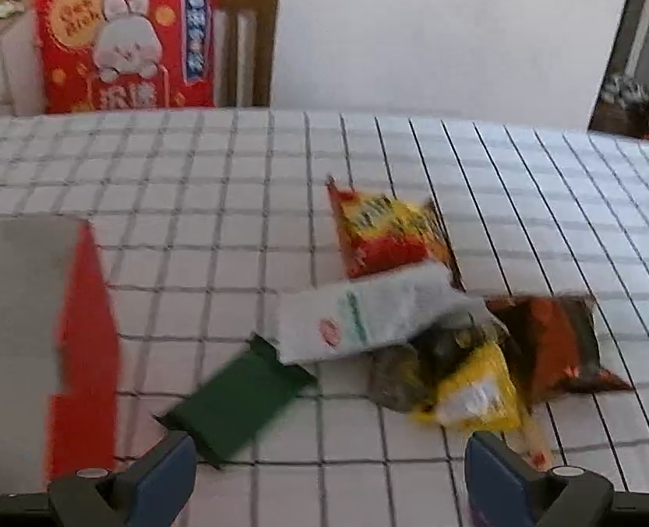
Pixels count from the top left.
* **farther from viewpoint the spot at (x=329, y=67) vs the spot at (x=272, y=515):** The spot at (x=329, y=67)
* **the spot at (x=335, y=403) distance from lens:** 0.355 meters
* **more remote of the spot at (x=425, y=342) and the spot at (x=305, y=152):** The spot at (x=305, y=152)
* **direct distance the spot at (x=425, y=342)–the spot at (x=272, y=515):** 0.144 meters
